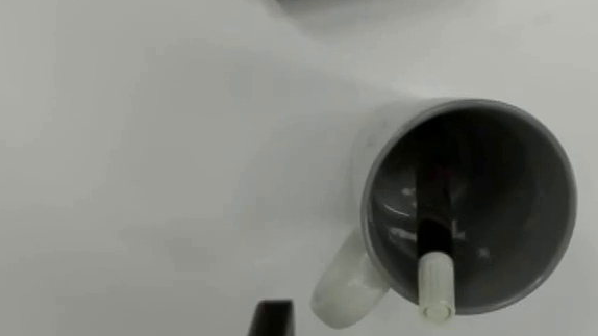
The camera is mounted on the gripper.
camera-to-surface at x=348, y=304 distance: 31.3 cm
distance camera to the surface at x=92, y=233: 41.4 cm
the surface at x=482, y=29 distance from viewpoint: 40.3 cm
